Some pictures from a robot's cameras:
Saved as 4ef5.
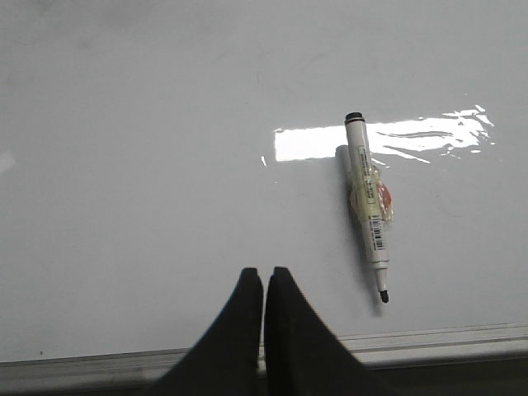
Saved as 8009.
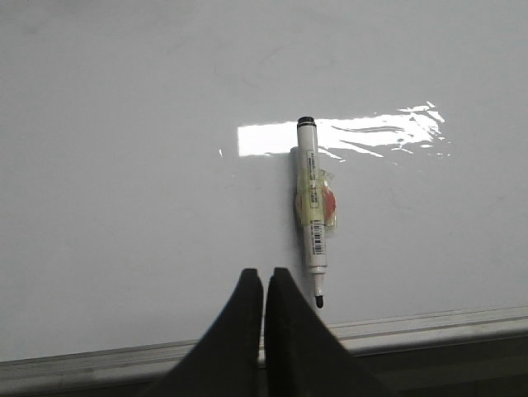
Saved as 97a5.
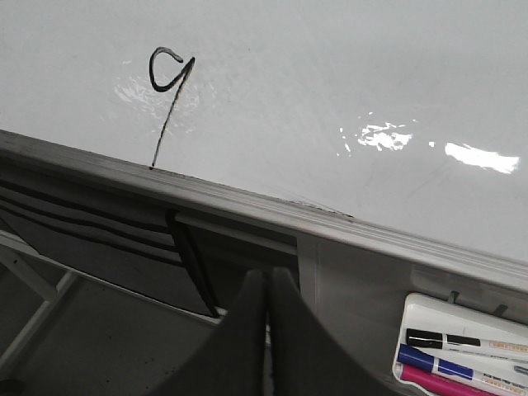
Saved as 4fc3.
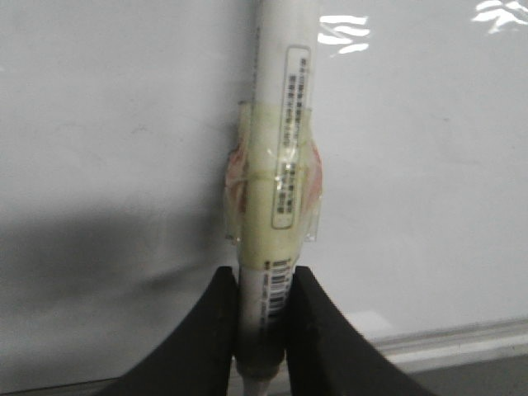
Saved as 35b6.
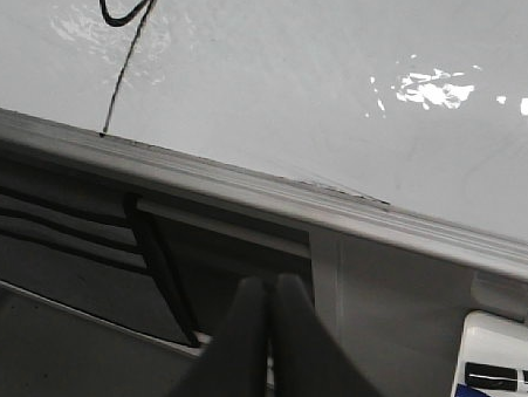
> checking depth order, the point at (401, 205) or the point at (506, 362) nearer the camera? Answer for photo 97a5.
the point at (401, 205)
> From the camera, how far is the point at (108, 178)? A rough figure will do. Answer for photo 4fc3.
129 mm
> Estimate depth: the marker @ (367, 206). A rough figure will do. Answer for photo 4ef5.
279 mm
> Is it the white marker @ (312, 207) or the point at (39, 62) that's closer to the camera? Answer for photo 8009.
the white marker @ (312, 207)
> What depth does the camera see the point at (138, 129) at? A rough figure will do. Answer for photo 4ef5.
327 mm
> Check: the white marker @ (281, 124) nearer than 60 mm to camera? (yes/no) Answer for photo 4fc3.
no
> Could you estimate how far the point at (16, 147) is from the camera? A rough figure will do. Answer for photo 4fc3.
121 mm
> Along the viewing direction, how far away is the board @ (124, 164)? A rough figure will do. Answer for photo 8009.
309 mm
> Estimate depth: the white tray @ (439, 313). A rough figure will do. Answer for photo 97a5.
386 mm
